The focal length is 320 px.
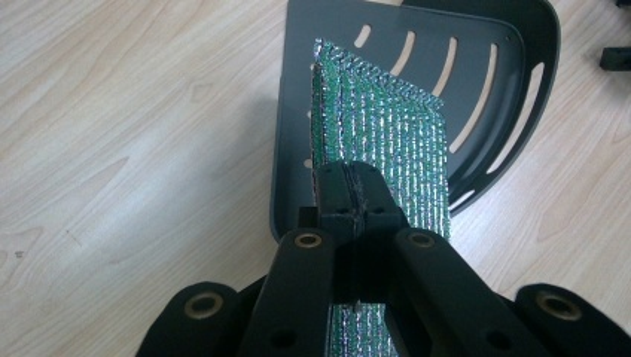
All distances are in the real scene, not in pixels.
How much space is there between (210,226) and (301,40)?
0.548 ft

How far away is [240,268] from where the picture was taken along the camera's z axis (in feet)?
0.775

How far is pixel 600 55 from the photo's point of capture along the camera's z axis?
0.313 m

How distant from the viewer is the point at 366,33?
27.9 centimetres

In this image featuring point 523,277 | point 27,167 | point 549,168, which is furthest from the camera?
point 549,168

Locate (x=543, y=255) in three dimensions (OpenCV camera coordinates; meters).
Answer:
(0.193, 0.065, 0.271)

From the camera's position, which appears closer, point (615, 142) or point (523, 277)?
point (523, 277)

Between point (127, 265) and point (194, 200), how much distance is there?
0.209 feet

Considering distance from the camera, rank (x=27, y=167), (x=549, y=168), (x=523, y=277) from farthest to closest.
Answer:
(x=549, y=168)
(x=523, y=277)
(x=27, y=167)

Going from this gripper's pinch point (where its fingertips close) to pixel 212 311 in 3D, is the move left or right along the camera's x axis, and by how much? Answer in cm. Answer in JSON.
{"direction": "left", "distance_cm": 2.8}

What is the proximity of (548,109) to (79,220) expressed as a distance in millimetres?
399

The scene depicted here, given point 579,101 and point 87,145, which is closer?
point 87,145

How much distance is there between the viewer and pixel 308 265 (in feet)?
0.215

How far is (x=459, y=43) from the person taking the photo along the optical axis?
0.290 meters

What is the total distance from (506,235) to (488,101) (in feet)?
0.385

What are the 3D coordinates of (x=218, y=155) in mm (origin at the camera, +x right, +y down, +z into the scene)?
(-75, -18, 247)

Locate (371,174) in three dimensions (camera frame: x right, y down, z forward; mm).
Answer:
(19, -1, 109)

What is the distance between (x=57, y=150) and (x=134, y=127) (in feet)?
0.180

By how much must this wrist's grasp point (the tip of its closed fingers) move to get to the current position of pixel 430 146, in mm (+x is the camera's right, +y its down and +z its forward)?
(51, -24, 56)

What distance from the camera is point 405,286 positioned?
69 mm

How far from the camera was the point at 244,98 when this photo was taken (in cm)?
25.6

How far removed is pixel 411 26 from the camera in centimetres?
28.6

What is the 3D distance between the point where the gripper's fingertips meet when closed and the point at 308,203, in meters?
0.137

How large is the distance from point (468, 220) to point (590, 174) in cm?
13.1

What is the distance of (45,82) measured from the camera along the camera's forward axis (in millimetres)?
237

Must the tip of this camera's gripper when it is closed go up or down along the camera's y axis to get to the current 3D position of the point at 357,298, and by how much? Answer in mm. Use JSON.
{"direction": "down", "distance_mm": 25}

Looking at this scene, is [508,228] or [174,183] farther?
[508,228]
